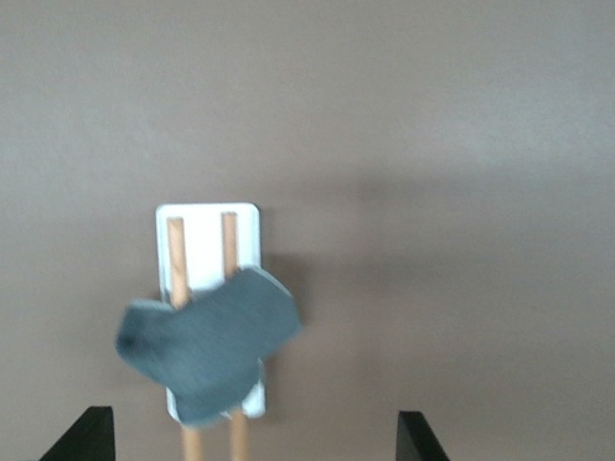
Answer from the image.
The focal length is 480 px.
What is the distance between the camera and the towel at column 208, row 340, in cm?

38.2 centimetres

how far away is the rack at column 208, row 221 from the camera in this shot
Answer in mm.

498 millimetres

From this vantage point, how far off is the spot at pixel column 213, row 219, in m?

0.498 metres

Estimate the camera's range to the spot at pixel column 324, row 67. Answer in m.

0.500 metres

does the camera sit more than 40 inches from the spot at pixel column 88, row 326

no

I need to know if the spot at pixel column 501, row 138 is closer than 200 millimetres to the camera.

no

